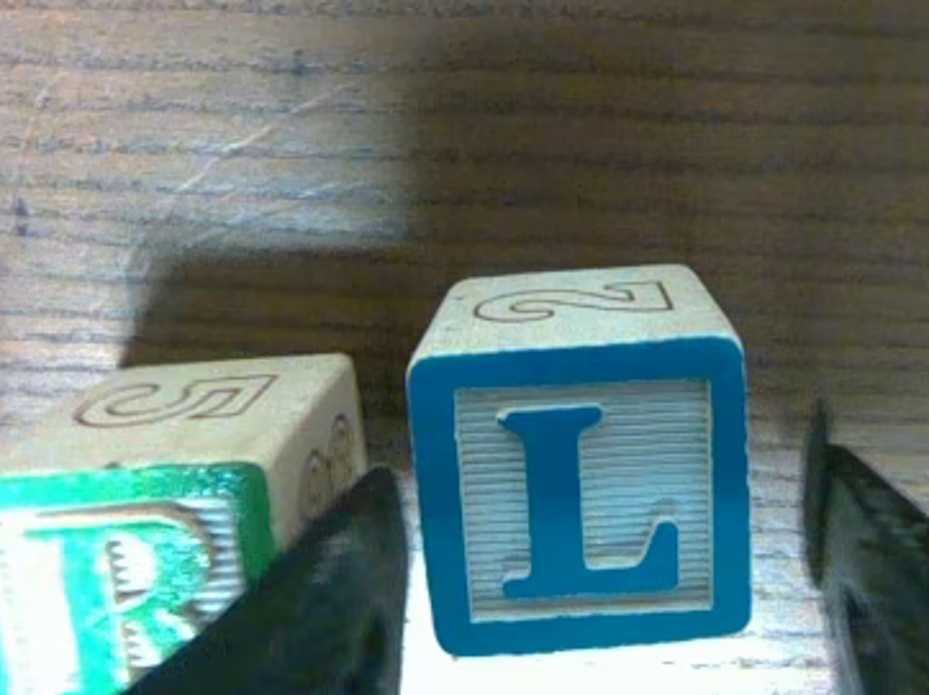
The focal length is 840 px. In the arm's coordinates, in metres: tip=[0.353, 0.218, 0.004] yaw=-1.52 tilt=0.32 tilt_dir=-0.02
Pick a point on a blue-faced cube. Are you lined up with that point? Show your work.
Blue-faced cube: pixel (578, 368)
Going straight down, the gripper lands at: (587, 536)
Gap right in the image ≈ -0.001 m
Gap up in the image ≈ 0.024 m
Image right, in the arm's axes = (cos(yaw), sin(yaw)) = (cos(-1.52), sin(-1.52)) = (0.051, -0.999)
Image up, in the arm's axes = (-sin(yaw), cos(yaw)) = (0.999, 0.051)
Move = gap right × image right + gap up × image up = -0.001 × (0.051, -0.999) + 0.024 × (0.999, 0.051) = (0.024, 0.002) m
New position = tip + move = (0.353, 0.218) + (0.024, 0.002) = (0.377, 0.220) m
Length of the move = √(0.024² + 0.002²) = 0.024 m
Lined up (within 0.02 m)? 0.024 ≥ 0.02, so no
